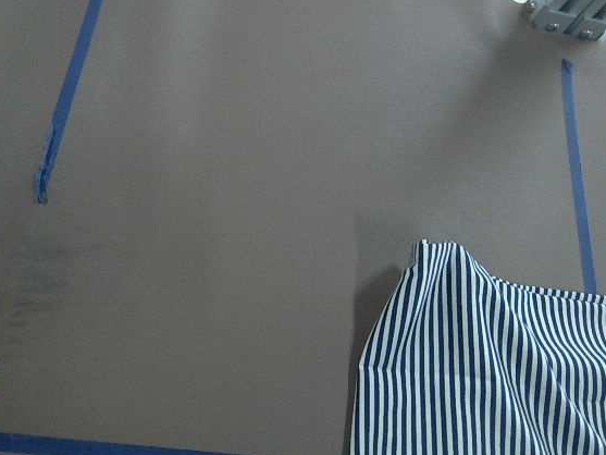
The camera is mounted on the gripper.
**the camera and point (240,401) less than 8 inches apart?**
Nope

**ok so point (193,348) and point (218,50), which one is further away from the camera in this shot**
Point (218,50)

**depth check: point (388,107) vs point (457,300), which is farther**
Point (388,107)

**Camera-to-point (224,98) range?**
Around 15.1 inches

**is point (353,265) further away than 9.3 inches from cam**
Yep

